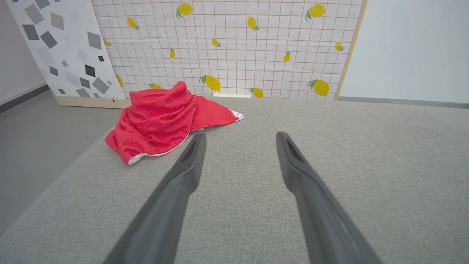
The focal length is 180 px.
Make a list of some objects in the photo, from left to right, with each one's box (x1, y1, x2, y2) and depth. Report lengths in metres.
- white patterned panel: [7, 0, 125, 99], 0.942 m
- white patterned panel: [92, 0, 362, 100], 0.849 m
- red cloth: [105, 81, 238, 165], 0.302 m
- lemon print panel: [199, 75, 221, 92], 0.996 m
- lemon print panel: [247, 16, 260, 31], 0.809 m
- lemon print panel: [249, 88, 263, 98], 0.990 m
- lemon print panel: [305, 4, 326, 21], 0.753 m
- lemon print panel: [307, 79, 329, 96], 0.935 m

